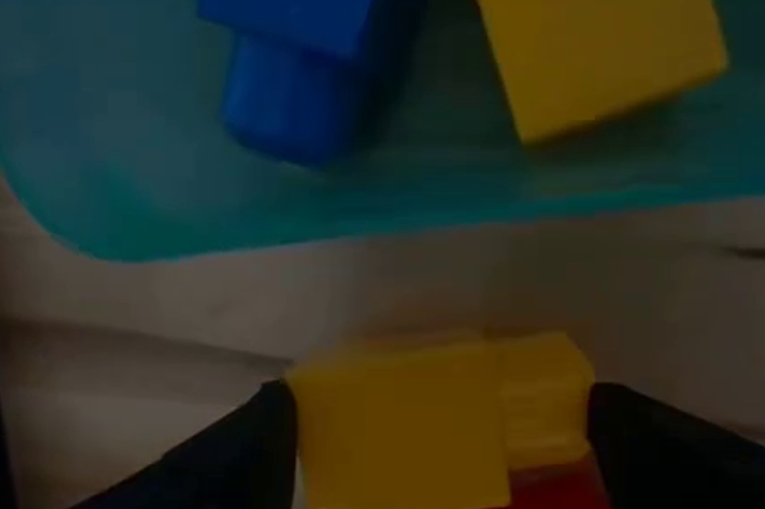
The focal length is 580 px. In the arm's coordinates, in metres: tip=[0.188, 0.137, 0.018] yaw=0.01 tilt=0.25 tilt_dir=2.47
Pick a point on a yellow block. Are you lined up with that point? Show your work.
Yellow block: pixel (592, 42)
Spot straight below the gripper: (451, 405)
Offset right in the image ≈ 0.021 m
Offset up in the image ≈ 0.061 m
Image right, in the arm's axes = (cos(yaw), sin(yaw)) = (cos(0.01), sin(0.01)) = (1.000, 0.010)
Image up, in the arm's axes = (-sin(yaw), cos(yaw)) = (-0.010, 1.000)
Move = offset right * image right + offset up * image up = 0.021 * (1.000, 0.010) + 0.061 * (-0.010, 1.000) = (0.020, 0.061) m
Goal = tip + move = (0.188, 0.137) + (0.020, 0.061) = (0.208, 0.198) m
Length of the move = sqrt(0.020^2 + 0.061^2) = 0.064 m
Lined up (within 0.02 m)? 0.064 >= 0.02, so no
